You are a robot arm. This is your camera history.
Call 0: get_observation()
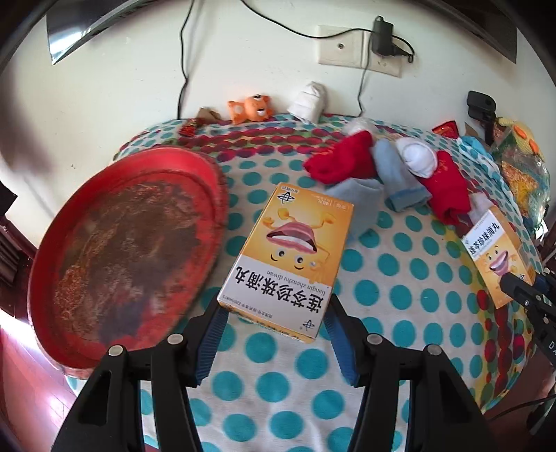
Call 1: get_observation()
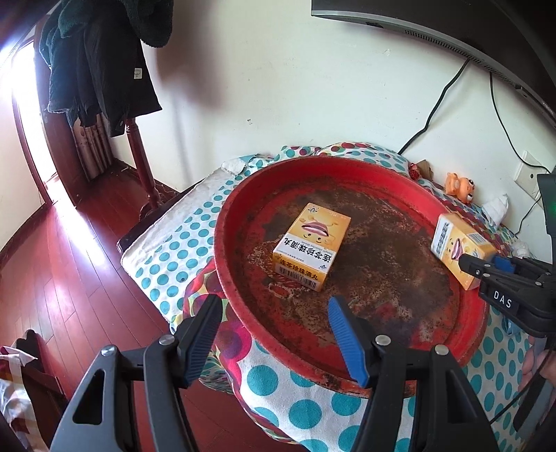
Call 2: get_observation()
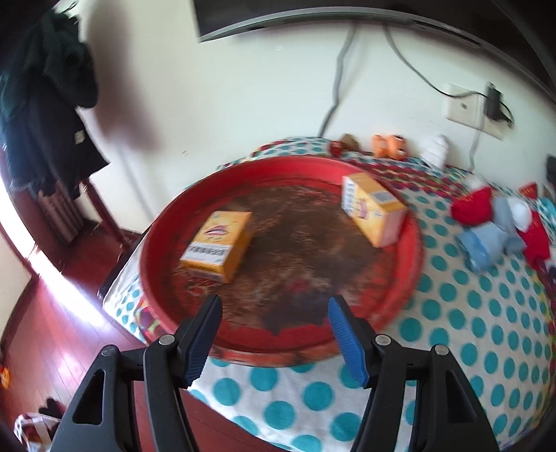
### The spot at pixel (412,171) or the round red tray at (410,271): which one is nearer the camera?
round red tray at (410,271)

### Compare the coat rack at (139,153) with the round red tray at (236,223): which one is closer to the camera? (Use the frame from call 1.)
round red tray

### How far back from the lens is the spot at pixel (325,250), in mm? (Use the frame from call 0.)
112

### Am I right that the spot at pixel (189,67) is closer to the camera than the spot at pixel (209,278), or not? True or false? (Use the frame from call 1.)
false

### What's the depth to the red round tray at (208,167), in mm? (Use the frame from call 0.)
230

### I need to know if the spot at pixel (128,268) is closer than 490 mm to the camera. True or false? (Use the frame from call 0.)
true

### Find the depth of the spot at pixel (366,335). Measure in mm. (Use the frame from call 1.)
77

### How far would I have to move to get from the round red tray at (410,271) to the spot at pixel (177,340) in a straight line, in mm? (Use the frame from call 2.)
180

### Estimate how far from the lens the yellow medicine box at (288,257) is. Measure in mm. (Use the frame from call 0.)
110

